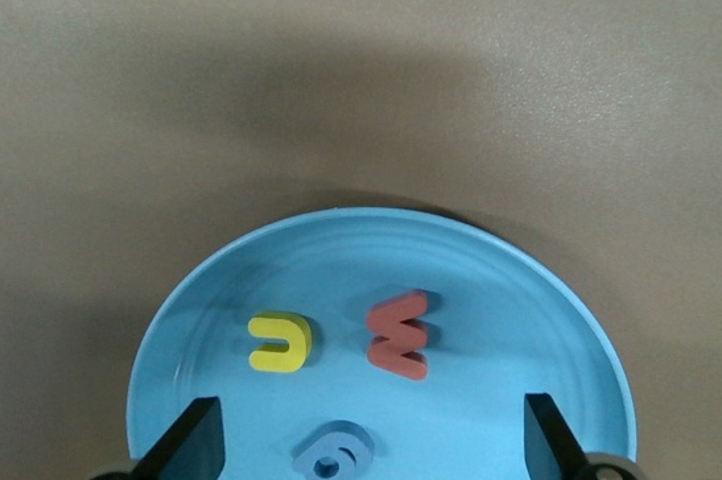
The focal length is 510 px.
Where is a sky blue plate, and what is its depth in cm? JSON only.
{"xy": [512, 332], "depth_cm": 20.3}
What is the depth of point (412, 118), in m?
0.191
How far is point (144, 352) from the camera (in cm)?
19.2
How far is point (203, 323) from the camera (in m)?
0.201
